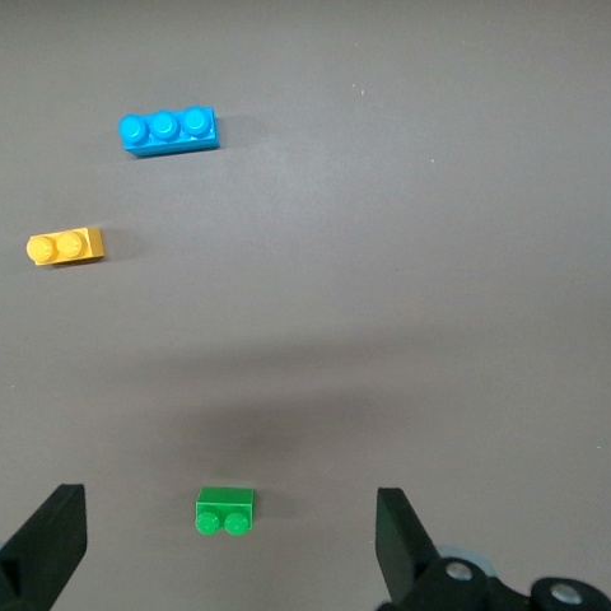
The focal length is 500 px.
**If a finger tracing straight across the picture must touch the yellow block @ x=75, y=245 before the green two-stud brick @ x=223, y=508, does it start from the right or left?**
left

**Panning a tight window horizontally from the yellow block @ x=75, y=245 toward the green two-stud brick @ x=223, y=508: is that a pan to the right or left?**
right

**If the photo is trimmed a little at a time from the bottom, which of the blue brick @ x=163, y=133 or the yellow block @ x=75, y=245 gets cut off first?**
the yellow block

